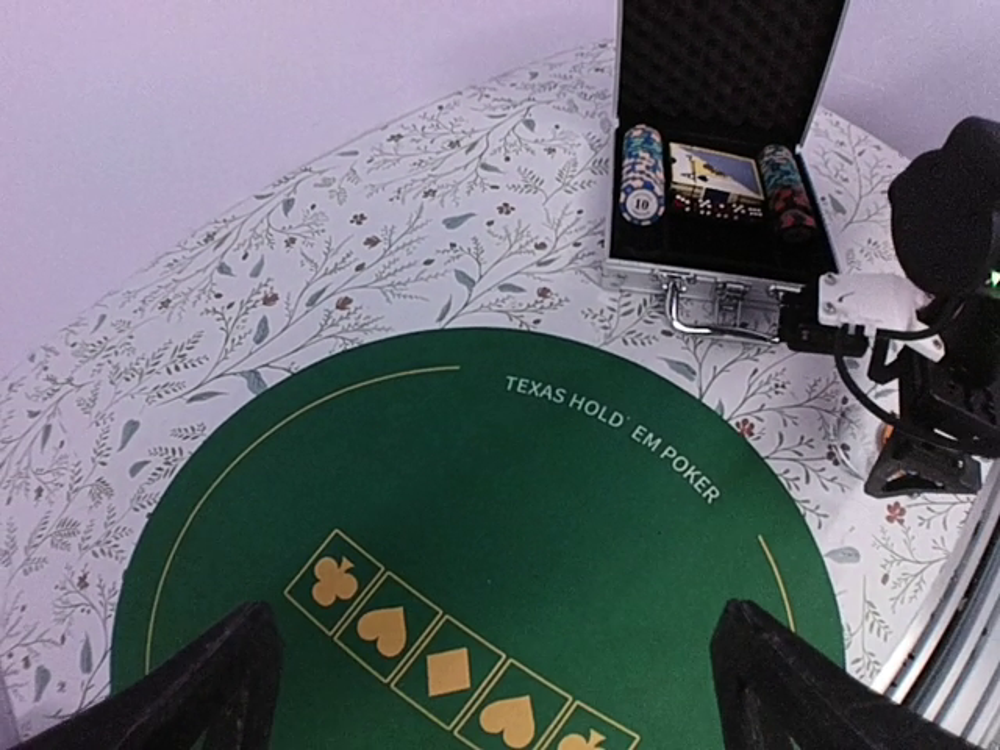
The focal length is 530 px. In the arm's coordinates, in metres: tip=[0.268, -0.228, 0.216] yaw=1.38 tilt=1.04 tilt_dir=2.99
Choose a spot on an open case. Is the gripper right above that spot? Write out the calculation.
Open case: pixel (711, 282)
Going straight down, the gripper lands at: (517, 668)
Error right in the image: about 0.154 m
Error up in the image: about 0.259 m
Image right, in the arm's axes = (cos(yaw), sin(yaw)) = (cos(1.38), sin(1.38)) = (0.190, 0.982)
Image up, in the arm's axes = (-sin(yaw), cos(yaw)) = (-0.982, 0.190)
Move = error right * image right + error up * image up = 0.154 * (0.190, 0.982) + 0.259 * (-0.982, 0.190) = (-0.225, 0.200) m
New position = tip + move = (0.268, -0.228) + (-0.225, 0.200) = (0.043, -0.028) m
Length of the move = sqrt((-0.225)^2 + 0.200^2) = 0.301 m
Lined up (within 0.02 m)? 0.301 >= 0.02, so no
